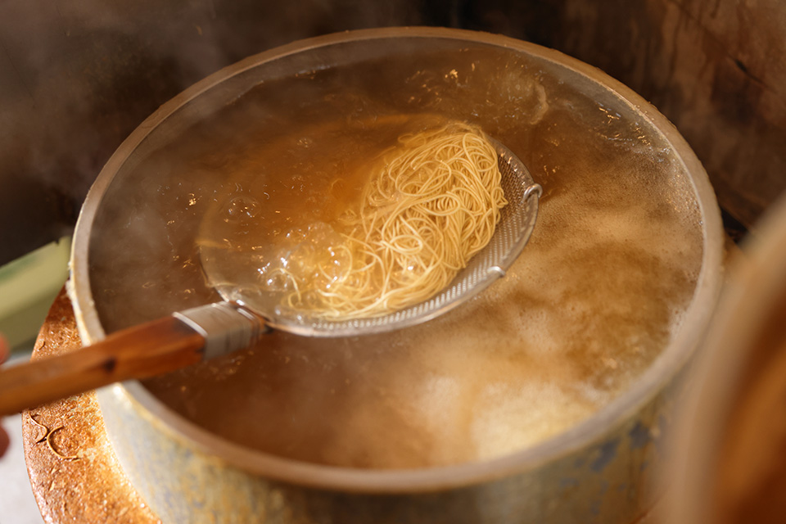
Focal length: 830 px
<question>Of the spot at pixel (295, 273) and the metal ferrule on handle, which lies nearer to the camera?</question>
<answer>the metal ferrule on handle</answer>
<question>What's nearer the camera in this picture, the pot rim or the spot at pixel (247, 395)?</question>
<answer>the pot rim</answer>
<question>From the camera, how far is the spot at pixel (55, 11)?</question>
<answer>25 inches</answer>
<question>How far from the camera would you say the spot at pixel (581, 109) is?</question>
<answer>25 inches</answer>
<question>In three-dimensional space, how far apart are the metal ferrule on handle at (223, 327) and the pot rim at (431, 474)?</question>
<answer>6 inches</answer>
